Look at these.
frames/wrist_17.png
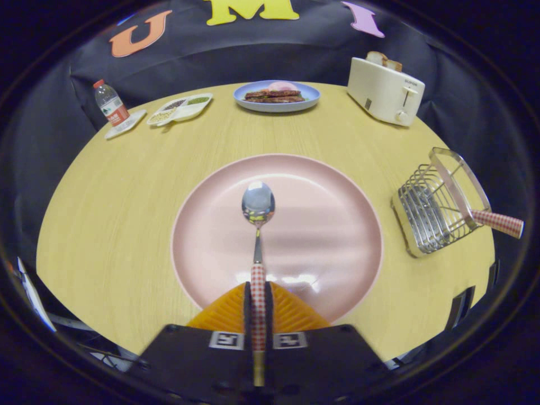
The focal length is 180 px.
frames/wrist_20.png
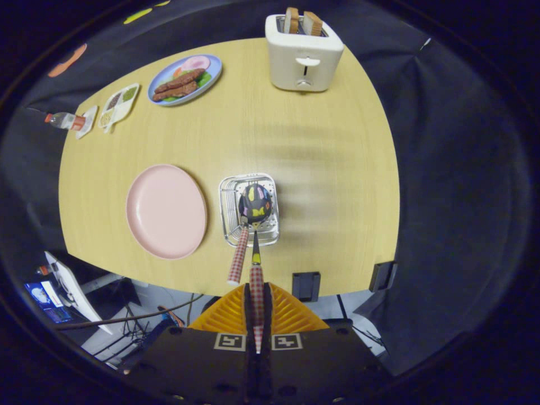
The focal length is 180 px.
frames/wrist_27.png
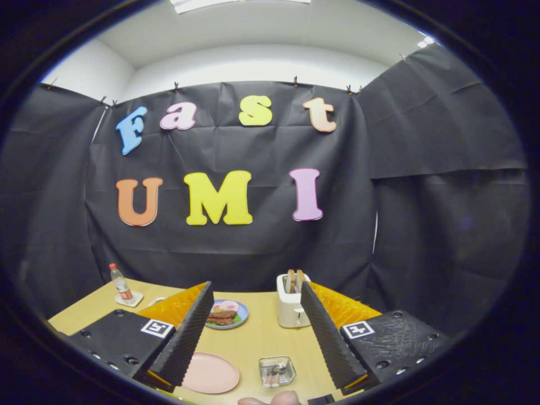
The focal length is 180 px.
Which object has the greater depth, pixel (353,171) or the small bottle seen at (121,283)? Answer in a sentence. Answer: The more distant is pixel (353,171).
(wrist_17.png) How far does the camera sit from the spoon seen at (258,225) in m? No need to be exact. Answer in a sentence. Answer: It's roughly 0.18 metres from the lens.
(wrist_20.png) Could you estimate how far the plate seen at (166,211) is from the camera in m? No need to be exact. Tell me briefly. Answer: Approximately 0.33 metres.
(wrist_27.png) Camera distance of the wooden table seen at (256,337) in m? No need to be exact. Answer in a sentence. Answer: It's roughly 0.42 metres from the lens.
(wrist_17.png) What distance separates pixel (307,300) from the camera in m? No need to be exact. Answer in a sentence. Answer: Its depth is about 0.13 metres.
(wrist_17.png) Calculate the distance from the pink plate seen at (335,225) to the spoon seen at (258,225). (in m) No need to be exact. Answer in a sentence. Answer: I get 0.08 metres.
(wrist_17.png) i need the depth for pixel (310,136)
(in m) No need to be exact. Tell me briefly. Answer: Around 0.28 metres.
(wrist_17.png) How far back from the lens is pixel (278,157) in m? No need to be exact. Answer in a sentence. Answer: It's about 0.21 metres away.
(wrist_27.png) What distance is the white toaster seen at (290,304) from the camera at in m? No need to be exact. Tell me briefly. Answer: Estimated at 0.46 metres.
